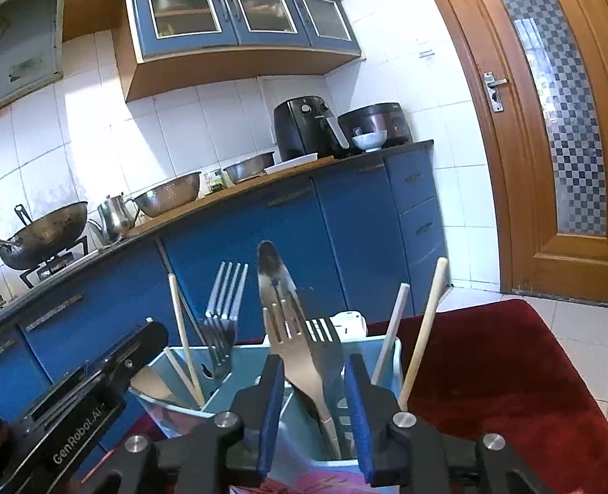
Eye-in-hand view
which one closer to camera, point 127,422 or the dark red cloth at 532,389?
The dark red cloth at 532,389

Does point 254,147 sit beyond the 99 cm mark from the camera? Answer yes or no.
Yes

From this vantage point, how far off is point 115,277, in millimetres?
548 mm

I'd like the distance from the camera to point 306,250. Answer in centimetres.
87.5 cm

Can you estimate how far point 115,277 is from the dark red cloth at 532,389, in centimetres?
71.7 cm

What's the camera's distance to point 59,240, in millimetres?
611 mm

